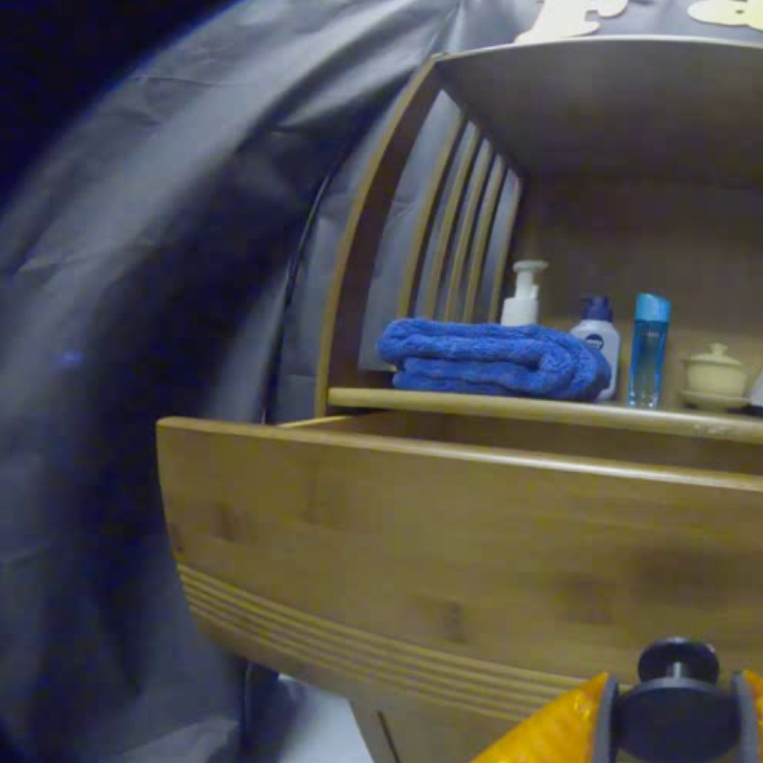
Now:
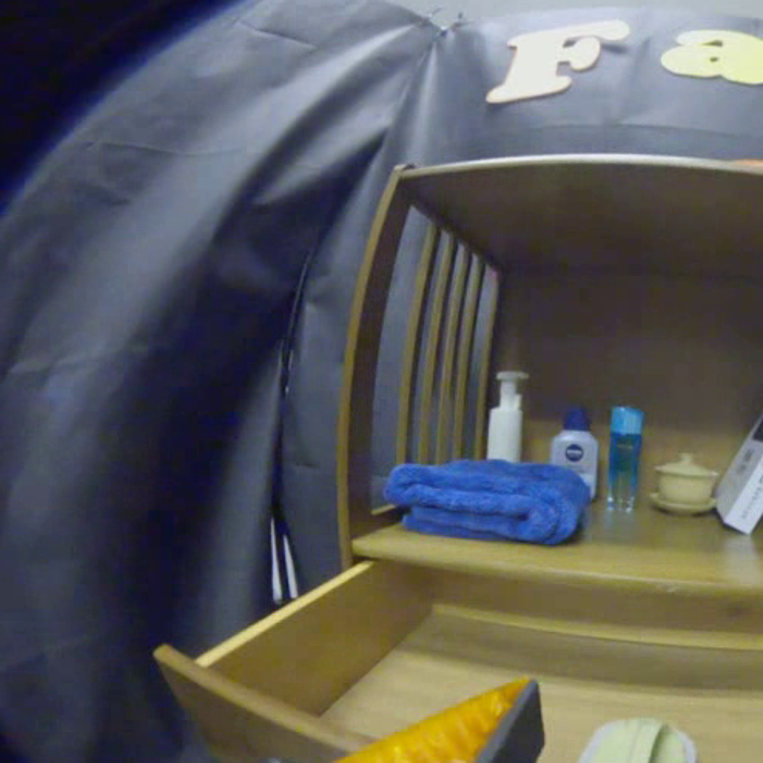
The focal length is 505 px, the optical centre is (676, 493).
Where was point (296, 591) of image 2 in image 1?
hidden
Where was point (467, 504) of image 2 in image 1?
[469, 350]
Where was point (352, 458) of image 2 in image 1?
[346, 297]
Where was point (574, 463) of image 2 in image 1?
[593, 357]
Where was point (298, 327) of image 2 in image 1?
[309, 241]
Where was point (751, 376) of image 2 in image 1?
out of view
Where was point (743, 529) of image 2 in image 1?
out of view
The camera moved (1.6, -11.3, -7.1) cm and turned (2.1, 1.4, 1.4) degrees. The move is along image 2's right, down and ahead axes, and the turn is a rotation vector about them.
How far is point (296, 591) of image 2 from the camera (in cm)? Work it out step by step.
Match in image 1: hidden, so can't triangulate
Estimated depth ≈ 70.9 cm
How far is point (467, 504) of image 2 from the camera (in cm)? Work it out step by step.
Match in image 1: (469, 350)
Lens distortion: too large to triangulate
Estimated depth ≈ 40.5 cm
